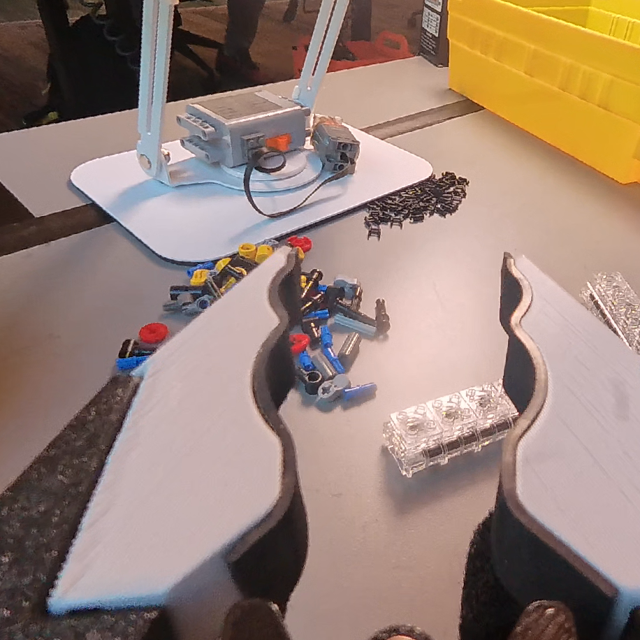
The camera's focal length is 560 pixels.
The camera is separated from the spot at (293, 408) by 25.2 centimetres.
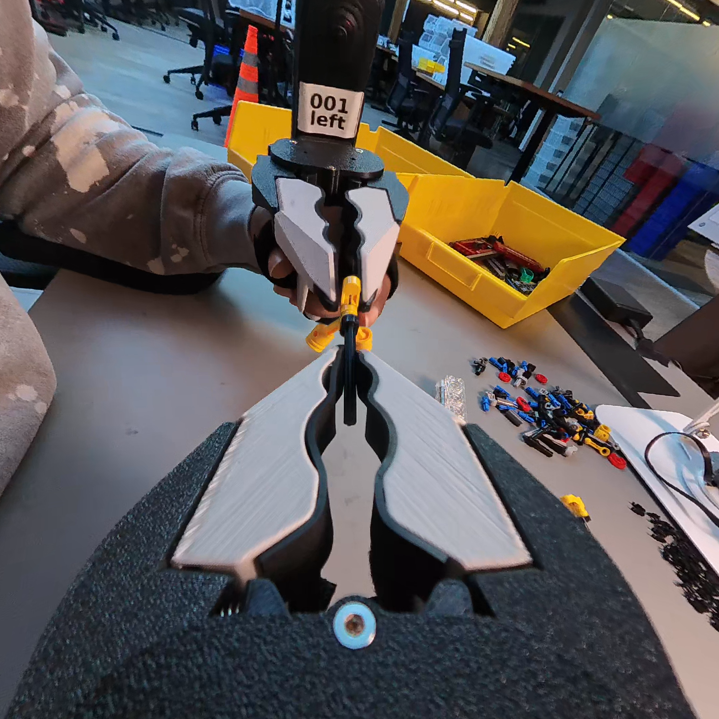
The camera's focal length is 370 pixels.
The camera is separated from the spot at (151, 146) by 31.9 centimetres.
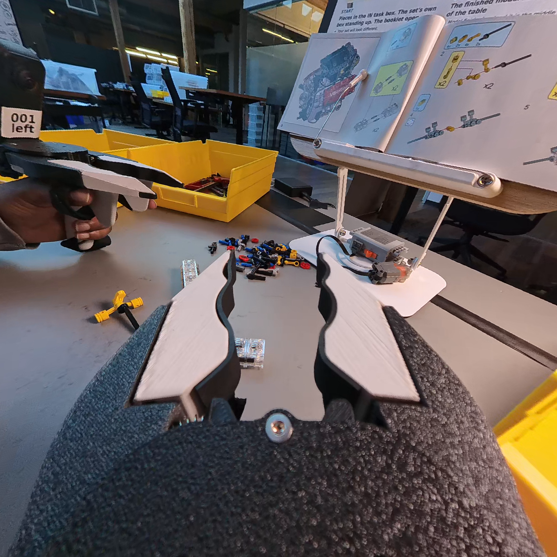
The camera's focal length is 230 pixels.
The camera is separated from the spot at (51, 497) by 4.5 centimetres.
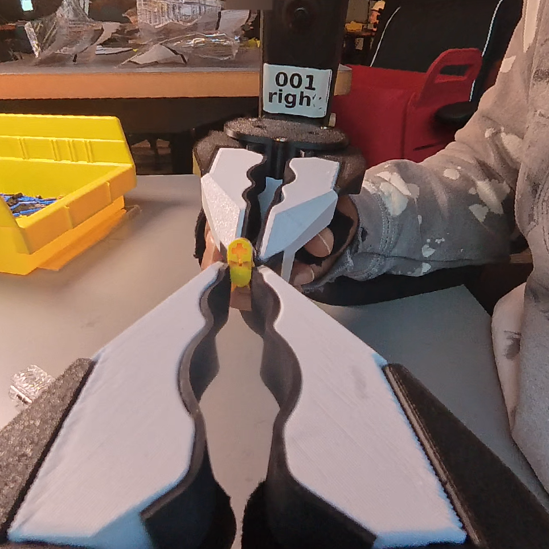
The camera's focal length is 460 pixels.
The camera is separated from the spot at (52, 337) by 33.3 centimetres.
